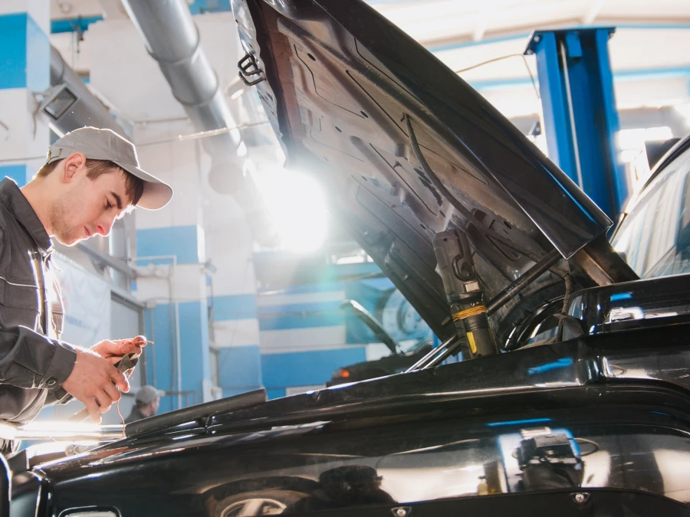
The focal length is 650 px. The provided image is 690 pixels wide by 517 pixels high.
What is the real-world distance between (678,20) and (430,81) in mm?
8186

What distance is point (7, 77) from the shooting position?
461 cm

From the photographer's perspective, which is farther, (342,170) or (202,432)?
(342,170)

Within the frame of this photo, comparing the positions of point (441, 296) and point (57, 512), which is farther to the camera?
point (441, 296)

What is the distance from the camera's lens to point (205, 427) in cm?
114

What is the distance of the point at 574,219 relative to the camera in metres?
1.15

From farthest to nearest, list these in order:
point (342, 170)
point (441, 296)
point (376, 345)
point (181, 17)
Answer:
point (376, 345), point (181, 17), point (441, 296), point (342, 170)

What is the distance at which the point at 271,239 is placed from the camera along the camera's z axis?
37.2 feet

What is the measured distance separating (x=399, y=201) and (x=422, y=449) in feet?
3.77

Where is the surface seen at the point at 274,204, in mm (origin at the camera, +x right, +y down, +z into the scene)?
(-1240, -960, 11378)

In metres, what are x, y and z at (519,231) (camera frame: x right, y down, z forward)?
(0.38, -0.06, 1.42)

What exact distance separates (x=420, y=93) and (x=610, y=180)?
293cm

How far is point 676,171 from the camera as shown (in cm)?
204

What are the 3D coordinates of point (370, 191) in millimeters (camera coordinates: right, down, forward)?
(85, -225, 2168)

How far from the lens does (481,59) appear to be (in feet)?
27.0

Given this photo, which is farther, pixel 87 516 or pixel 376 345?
pixel 376 345

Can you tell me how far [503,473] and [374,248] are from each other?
1643 mm

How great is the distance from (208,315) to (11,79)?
22.1 ft

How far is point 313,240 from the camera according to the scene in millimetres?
11572

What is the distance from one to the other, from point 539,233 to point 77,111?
540cm

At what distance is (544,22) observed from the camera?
766 cm

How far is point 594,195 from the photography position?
3746mm

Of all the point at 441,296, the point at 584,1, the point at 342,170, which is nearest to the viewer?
the point at 342,170
